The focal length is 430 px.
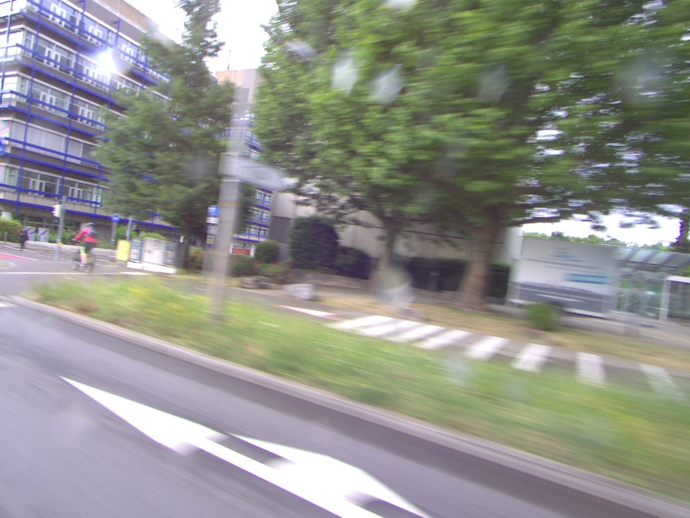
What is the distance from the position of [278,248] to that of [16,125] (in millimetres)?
28298

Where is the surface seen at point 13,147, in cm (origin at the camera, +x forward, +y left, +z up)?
(3611, 2899, 937)

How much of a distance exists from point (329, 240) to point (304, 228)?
54.3 inches

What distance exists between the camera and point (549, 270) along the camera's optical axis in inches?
520

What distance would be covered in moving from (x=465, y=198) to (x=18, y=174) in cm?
4057

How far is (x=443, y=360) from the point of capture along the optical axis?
21.0 feet

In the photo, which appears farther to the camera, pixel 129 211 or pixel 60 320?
pixel 129 211

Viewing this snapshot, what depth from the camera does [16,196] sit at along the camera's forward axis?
36.7 metres

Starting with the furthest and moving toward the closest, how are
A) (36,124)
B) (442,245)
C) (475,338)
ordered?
(36,124)
(442,245)
(475,338)

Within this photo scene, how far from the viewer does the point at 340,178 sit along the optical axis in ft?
48.1

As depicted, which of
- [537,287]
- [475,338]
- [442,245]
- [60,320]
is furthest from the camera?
[442,245]

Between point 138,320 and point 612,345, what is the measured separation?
10.6m

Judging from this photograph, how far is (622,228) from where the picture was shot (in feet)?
48.3

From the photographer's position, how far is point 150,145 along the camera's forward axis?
733 inches

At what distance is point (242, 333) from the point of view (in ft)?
21.0

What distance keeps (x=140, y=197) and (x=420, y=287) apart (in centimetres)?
1322

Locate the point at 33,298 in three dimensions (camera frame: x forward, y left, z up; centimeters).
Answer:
(823, 625, -76)

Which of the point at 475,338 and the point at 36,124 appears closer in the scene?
the point at 475,338

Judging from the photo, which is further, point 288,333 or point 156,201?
point 156,201

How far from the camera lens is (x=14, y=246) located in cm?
3045

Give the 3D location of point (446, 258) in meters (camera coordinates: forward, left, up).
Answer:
(22.49, -5.27, 0.00)

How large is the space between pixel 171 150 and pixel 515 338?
53.6 feet

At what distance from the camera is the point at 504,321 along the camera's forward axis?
40.2 ft
